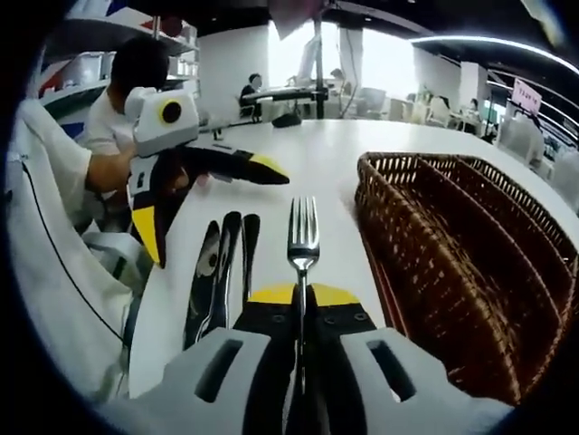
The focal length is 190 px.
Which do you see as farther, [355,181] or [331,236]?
[355,181]

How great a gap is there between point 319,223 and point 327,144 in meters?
0.251

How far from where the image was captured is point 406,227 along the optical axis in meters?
0.127

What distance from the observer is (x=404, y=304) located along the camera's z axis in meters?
0.111

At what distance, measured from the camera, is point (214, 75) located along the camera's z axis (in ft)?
8.144

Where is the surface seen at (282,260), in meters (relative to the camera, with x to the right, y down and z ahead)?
(-0.014, 0.048, 0.151)

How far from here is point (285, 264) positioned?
14.8 cm

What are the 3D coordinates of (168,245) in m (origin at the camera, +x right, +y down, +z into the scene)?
(-0.127, 0.042, 0.151)

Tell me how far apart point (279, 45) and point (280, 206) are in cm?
333.6

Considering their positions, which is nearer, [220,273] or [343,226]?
[220,273]

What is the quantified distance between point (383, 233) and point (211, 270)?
147 mm

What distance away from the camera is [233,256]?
0.150 metres

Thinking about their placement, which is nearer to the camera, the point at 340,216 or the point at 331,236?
the point at 331,236

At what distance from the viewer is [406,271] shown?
123 mm

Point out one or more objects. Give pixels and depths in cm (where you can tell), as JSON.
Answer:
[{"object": "wicker storage basket", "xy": [452, 254]}, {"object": "fork", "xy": [302, 237]}, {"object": "white tabletop", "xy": [326, 163], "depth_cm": 30.9}]

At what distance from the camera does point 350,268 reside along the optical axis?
0.145m

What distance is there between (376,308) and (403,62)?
4.059 meters

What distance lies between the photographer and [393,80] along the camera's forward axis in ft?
8.760
